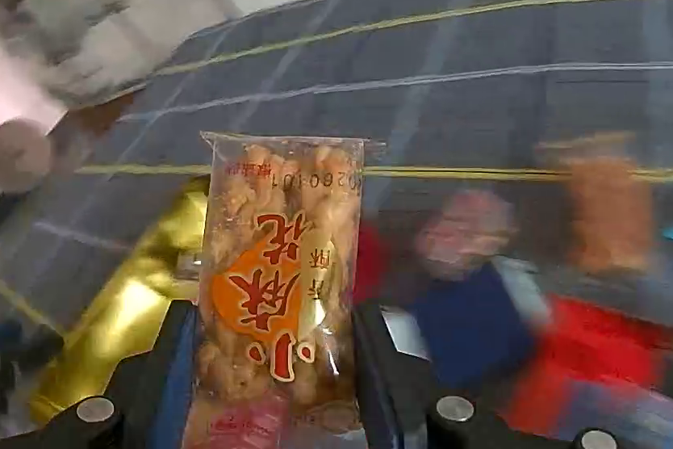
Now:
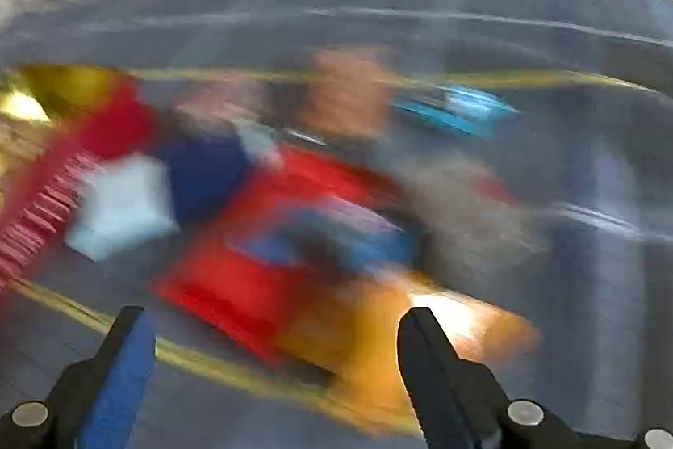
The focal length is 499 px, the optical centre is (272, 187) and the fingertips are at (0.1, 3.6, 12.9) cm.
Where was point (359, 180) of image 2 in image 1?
[638, 338]
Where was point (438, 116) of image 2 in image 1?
out of view
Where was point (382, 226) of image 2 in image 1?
out of view
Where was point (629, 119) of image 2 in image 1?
out of view
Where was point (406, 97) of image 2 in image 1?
[665, 212]
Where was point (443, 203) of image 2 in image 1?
out of view
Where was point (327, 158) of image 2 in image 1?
[597, 306]
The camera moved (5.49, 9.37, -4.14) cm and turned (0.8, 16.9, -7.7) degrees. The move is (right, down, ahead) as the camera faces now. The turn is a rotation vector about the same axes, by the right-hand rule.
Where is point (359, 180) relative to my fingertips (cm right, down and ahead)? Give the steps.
Same point in image 1: (638, 338)
Lens distortion: too large to triangulate
Depth ≈ 25.1 cm
Right of the camera = (x - centre x) * depth / focal length = (359 - 272) * 25.1 / 499 = 4.4 cm
Down from the camera = (y - centre y) * depth / focal length = (180 - 187) * 25.1 / 499 = -0.4 cm
From the fingertips = (right, down, depth) - fingertips = (4.4, -0.4, 25.1) - (0.1, 3.6, 12.9) = (4.3, -4.0, 12.2) cm
Between the fingers? no
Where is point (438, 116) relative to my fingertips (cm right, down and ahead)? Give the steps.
Same point in image 1: out of view, so can't triangulate
Depth ≈ 26.3 cm
Right of the camera ≈ 9.2 cm
Down from the camera ≈ -3.9 cm
From the fingertips = (right, down, depth) - fingertips = (9.2, -3.9, 26.3) - (0.1, 3.6, 12.9) = (9.1, -7.5, 13.4) cm
Between the fingers? no
